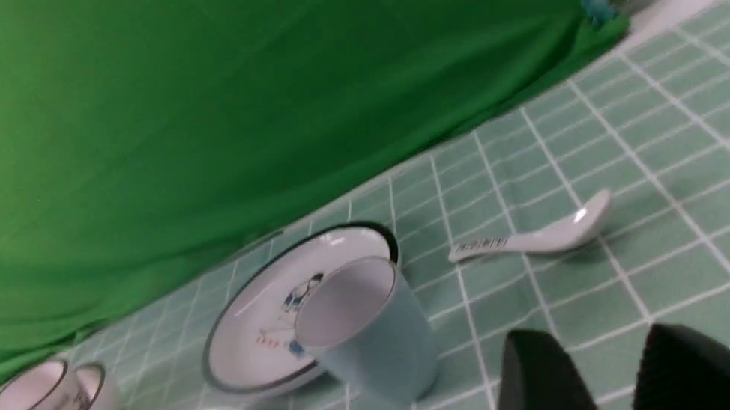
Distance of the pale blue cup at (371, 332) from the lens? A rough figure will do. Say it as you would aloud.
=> Thirty-eight centimetres.
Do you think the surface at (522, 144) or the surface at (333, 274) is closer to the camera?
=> The surface at (333, 274).
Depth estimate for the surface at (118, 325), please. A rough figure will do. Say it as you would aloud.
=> Seventy-seven centimetres.
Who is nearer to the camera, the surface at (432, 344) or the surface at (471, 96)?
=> The surface at (432, 344).
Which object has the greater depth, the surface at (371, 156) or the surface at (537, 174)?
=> The surface at (371, 156).
